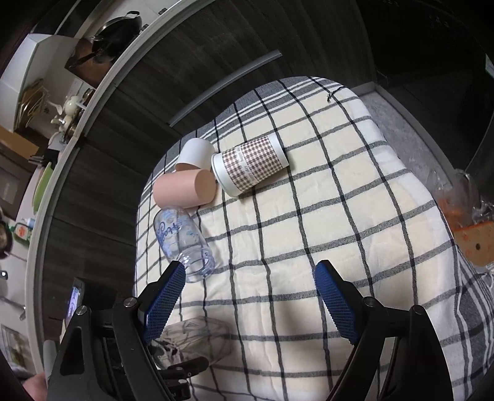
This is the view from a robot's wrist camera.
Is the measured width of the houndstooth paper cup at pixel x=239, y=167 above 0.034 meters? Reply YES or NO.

YES.

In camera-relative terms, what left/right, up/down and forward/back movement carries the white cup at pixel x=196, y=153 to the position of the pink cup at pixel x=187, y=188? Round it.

0.00 meters to the left, 0.06 meters down and 0.03 meters back.

